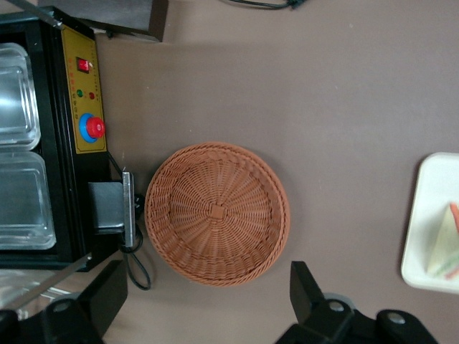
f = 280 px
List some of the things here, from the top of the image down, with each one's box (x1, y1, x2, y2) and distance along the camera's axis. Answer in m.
clear plastic container: [0, 43, 40, 151]; 0.515 m
brown wicker basket: [145, 142, 290, 286]; 0.584 m
clear plastic container: [0, 152, 56, 250]; 0.554 m
white rectangular plate: [402, 153, 459, 294]; 0.523 m

